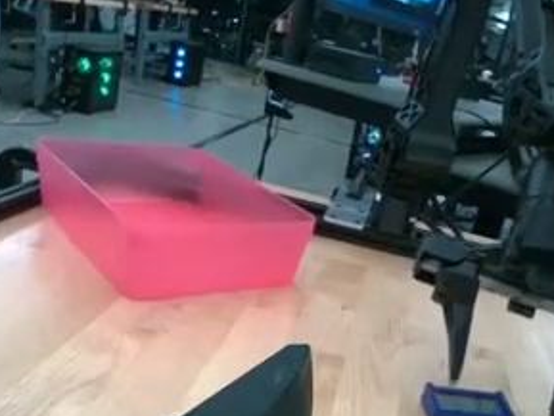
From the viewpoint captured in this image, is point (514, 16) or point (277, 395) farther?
point (514, 16)

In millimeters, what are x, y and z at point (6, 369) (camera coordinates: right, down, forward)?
(-166, 102, 418)

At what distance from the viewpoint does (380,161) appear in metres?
0.77

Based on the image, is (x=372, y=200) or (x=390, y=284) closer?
(x=390, y=284)

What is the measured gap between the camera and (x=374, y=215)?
30.66 inches

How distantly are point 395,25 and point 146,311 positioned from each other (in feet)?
2.86

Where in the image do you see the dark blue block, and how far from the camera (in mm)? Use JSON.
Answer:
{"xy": [468, 409], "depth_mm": 415}

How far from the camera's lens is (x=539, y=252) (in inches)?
15.78

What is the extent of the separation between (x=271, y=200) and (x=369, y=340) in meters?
0.20

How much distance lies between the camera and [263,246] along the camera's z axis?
57.1 centimetres

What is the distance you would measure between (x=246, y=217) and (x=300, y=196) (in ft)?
0.63

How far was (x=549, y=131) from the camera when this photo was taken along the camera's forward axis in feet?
1.47

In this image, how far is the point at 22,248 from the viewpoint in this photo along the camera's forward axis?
59.1 cm

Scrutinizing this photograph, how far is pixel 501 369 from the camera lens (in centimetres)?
50.6

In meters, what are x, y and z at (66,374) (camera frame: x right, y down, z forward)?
(-0.132, 0.107, 0.419)

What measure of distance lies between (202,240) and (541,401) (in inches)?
12.09

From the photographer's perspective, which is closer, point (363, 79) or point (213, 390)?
point (213, 390)

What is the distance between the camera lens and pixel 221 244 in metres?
0.55
